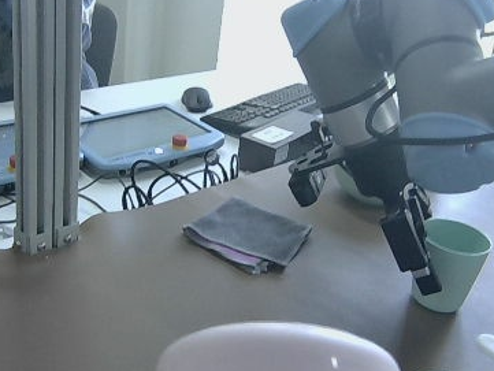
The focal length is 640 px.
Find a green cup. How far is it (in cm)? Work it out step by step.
Position in the image: (457, 247)
Edges: (442, 311), (460, 222)
Apparent size = √((460 - 442)² + (311 - 222)²) = 91 px
Actual size ≈ 10.2 cm
Depth = focal length · actual size / apparent size = 640 · 10.2 / 91 = 71.7 cm
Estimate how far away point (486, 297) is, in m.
0.743
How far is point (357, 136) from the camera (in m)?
0.623
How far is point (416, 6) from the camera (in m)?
0.548
